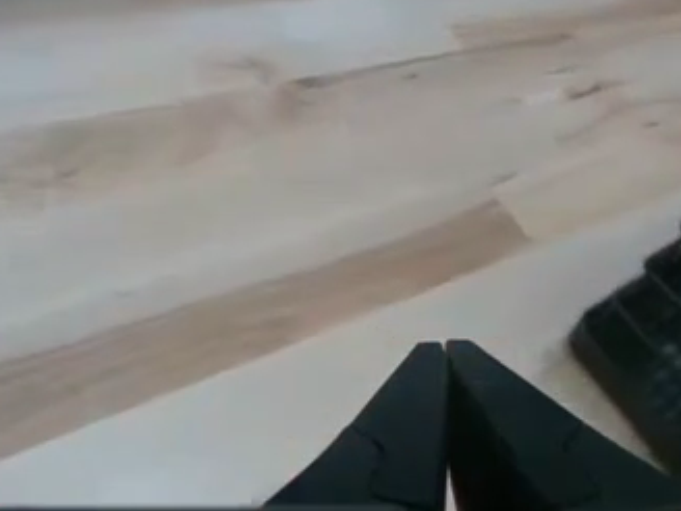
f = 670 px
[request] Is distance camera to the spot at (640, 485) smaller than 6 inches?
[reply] yes
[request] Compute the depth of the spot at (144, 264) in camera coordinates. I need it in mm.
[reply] 256 millimeters
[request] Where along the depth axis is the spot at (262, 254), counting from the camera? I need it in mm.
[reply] 270 millimeters
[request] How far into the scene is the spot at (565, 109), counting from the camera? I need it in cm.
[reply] 37.6 centimeters
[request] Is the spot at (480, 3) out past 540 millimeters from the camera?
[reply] no
